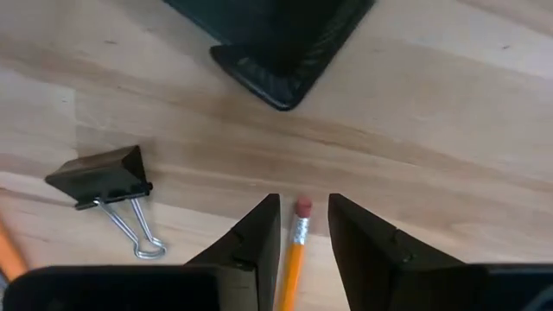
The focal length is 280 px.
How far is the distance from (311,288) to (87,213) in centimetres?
11.3

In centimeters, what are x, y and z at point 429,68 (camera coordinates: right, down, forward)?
(5.4, -3.2, 10.1)

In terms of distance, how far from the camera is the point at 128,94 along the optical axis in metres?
0.106

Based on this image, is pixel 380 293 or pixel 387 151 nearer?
pixel 380 293

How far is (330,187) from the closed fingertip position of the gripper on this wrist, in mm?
16

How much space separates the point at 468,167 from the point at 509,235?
44 mm

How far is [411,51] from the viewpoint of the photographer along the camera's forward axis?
0.099 metres

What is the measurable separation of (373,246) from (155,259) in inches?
4.48

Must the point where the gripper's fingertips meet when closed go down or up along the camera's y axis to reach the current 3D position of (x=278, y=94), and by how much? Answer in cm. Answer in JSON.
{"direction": "up", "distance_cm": 4.1}

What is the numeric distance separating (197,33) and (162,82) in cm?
2.3

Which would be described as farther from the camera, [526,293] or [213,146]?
[213,146]

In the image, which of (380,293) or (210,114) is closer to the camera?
(380,293)

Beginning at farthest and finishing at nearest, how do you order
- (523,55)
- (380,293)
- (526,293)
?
(523,55)
(380,293)
(526,293)

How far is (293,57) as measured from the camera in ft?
0.325

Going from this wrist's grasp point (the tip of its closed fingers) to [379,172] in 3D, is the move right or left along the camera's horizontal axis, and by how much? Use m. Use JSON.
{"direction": "right", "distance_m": 0.030}

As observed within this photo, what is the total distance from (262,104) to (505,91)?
0.091 m

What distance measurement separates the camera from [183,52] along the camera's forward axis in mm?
100

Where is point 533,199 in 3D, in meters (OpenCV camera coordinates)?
(0.109, 0.019, 0.120)

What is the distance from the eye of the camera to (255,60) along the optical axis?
0.099m

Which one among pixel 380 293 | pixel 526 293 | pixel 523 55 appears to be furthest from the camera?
pixel 523 55

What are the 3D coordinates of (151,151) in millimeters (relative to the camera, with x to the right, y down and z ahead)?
(-54, -2, 115)

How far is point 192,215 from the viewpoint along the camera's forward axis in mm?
127

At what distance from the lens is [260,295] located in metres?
0.062

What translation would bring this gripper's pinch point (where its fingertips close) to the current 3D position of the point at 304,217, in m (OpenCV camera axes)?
(0.000, 0.009, 0.015)

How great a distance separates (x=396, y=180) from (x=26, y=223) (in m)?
0.171

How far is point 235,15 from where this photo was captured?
0.094 metres

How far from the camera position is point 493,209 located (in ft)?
0.401
